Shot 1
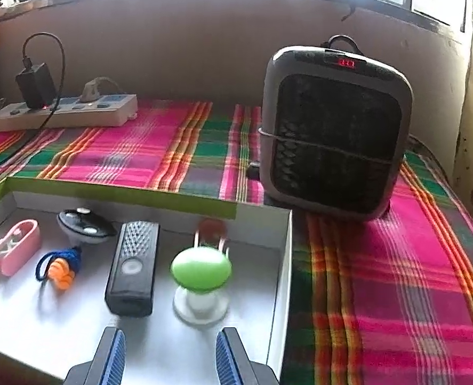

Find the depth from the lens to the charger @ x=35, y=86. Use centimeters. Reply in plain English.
The camera is 40.9 cm from the charger @ x=35, y=86.

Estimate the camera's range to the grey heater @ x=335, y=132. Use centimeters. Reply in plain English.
23.4 cm or so.

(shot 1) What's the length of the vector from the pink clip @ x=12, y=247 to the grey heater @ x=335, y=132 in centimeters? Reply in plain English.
It comes to 25.1 cm.

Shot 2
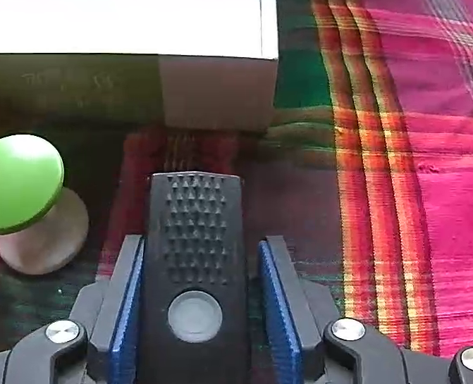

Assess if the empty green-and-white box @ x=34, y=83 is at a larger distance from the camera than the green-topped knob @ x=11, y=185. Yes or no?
yes

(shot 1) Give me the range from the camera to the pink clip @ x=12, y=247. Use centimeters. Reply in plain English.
Around 19.5 cm.

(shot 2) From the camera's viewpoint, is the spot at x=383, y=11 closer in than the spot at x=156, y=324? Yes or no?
no

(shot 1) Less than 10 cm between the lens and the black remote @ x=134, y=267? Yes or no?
no

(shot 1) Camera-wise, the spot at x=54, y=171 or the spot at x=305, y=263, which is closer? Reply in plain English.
The spot at x=305, y=263 is closer.

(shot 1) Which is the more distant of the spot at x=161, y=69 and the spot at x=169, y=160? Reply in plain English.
The spot at x=161, y=69 sits farther back.

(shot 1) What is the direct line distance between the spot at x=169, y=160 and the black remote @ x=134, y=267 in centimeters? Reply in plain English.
Best guess: 18.0 cm.

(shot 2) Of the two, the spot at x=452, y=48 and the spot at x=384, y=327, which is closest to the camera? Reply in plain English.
The spot at x=384, y=327 is nearer the lens.

